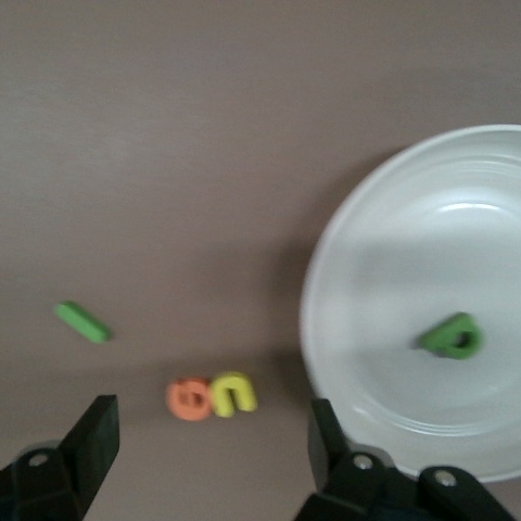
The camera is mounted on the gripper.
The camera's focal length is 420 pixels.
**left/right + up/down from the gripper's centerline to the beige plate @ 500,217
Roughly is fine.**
157 millimeters right, then 76 millimeters up

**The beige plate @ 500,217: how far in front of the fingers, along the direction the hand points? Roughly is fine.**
80 millimeters

